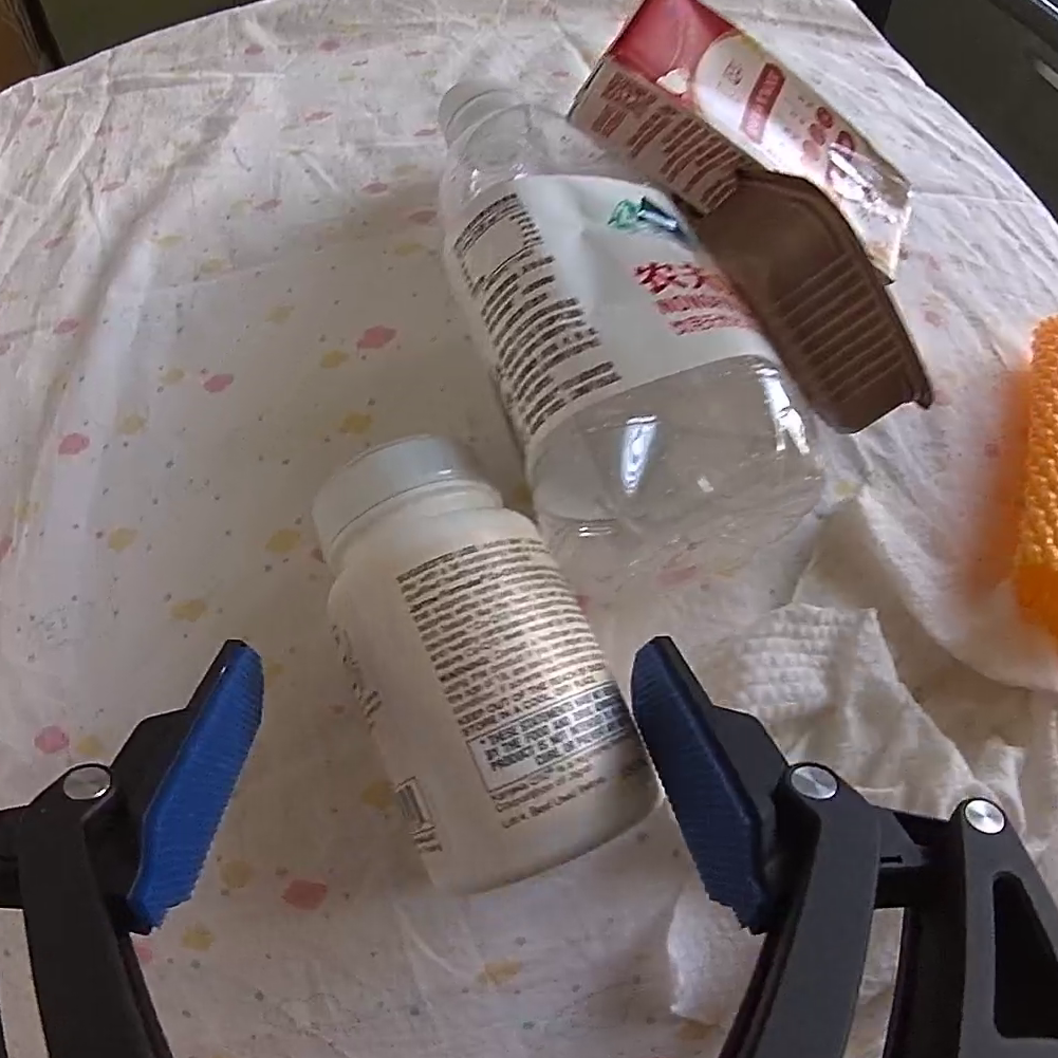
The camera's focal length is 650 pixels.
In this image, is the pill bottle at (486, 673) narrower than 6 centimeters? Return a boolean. true
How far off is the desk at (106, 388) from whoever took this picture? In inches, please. 7.3 inches
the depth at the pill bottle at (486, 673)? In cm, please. 10.1 centimeters
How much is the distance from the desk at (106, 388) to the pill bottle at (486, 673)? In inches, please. 6.1 inches
